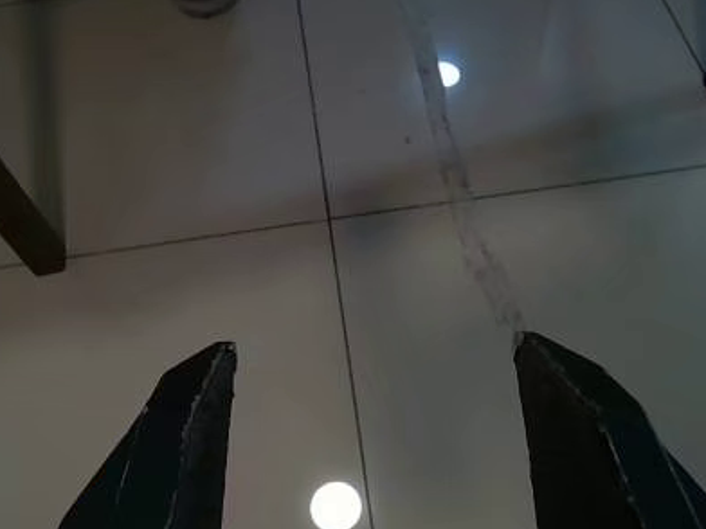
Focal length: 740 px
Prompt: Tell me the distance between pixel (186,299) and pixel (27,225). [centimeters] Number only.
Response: 19.8

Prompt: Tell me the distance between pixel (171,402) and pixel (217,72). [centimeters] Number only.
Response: 102.2

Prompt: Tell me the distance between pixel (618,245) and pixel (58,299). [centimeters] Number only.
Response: 67.4

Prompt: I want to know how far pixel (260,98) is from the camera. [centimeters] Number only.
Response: 102.4

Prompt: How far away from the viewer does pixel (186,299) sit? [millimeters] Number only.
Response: 868

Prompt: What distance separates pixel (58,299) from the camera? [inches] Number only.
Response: 34.5

